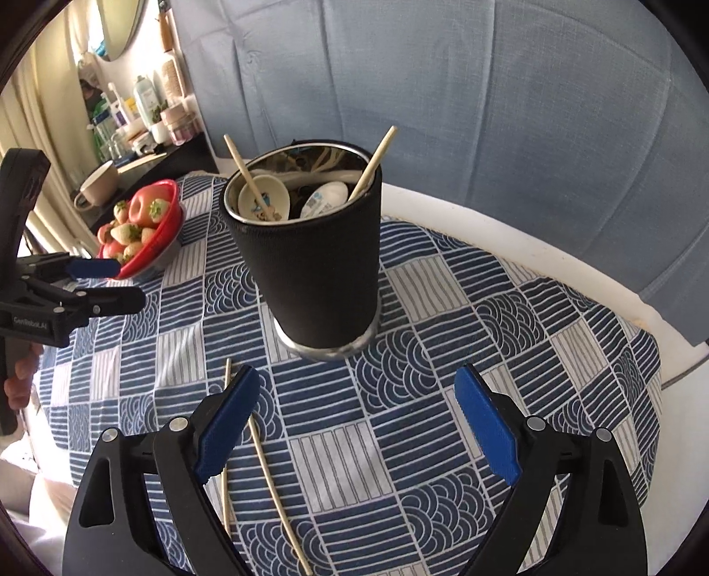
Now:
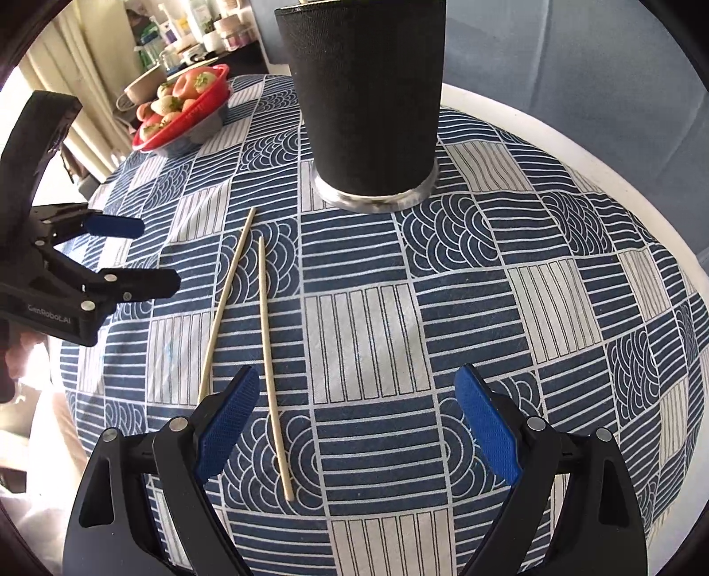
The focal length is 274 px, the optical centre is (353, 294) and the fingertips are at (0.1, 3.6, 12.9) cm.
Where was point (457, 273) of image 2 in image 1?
[403, 407]
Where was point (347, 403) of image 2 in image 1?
[335, 509]
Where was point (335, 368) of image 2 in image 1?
[322, 488]
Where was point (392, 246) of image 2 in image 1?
[350, 391]
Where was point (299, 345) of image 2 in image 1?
[293, 475]
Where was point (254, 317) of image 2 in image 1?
[253, 456]
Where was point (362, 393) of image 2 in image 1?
[345, 502]
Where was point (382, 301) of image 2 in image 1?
[348, 437]
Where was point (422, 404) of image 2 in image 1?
[388, 503]
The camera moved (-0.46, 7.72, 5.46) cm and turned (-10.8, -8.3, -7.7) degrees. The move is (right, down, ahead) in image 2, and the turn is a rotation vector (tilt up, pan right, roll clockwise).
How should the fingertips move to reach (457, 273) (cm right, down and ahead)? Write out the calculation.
Match in image 1: (403, 407)
Lens distortion: too large to triangulate
Estimated depth ≈ 17.8 cm
Right of the camera ≈ 7.1 cm
Down from the camera ≈ -1.5 cm
From the fingertips = (right, down, depth) - fingertips = (7.1, -1.5, 17.8) - (0.1, 3.6, 12.9) = (7.0, -5.1, 4.9) cm
Would the fingertips close on that exact spot? no
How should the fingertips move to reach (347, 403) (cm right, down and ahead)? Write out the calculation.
Match in image 1: (335, 509)
Lens distortion: too large to triangulate
Estimated depth ≈ 15.3 cm
Right of the camera ≈ -0.4 cm
Down from the camera ≈ 6.4 cm
From the fingertips = (right, down, depth) - fingertips = (-0.4, 6.4, 15.3) - (0.1, 3.6, 12.9) = (-0.5, 2.8, 2.4) cm
Would the fingertips close on that exact spot? no
